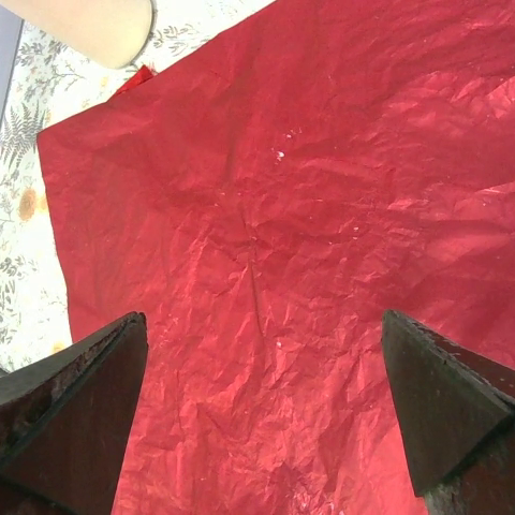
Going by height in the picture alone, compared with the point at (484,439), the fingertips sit higher.
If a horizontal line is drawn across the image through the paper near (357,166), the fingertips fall below it.
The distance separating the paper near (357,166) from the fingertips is 24.9cm.
